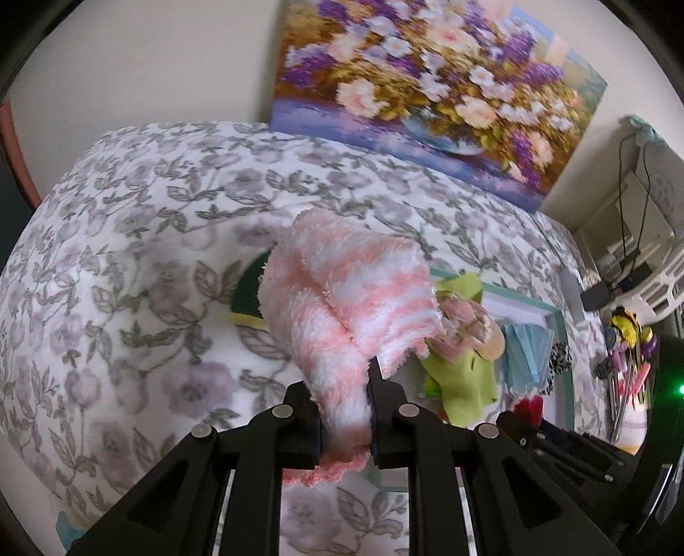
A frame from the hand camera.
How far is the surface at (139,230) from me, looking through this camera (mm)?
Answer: 269mm
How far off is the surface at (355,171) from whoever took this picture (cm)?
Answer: 38.9cm
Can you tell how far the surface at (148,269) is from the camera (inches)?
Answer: 9.8in
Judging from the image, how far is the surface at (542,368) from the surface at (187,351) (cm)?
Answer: 39.1cm
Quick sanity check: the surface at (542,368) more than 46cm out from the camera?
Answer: no
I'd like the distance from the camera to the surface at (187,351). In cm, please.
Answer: 22.1cm
